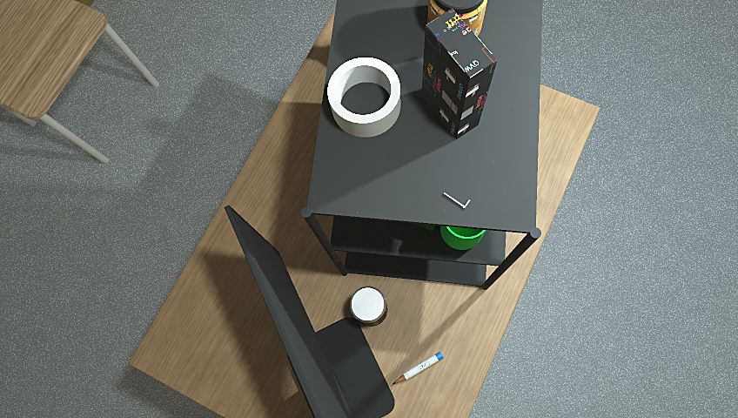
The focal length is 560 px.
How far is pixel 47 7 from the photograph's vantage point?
196.7 cm

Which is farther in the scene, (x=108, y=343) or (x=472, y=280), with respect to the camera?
(x=108, y=343)

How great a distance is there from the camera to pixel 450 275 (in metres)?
1.249

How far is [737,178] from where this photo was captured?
2114mm

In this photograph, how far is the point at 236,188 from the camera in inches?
53.02

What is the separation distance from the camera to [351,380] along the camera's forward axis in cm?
119.9

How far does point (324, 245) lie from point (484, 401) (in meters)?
1.259

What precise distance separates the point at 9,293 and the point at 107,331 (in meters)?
0.433

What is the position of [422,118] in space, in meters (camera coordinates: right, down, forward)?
(0.077, -0.130, 0.815)

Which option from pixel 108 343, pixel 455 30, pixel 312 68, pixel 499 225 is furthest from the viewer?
pixel 108 343

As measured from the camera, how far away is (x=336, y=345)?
1.222 m

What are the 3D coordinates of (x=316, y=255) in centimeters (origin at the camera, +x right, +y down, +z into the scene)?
(-12.0, 10.6, 128.9)

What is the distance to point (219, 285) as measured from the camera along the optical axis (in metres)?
1.285

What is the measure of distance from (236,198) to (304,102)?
0.952ft

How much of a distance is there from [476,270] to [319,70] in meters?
0.627

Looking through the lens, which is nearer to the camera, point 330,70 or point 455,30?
point 455,30

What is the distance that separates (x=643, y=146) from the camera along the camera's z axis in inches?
85.47
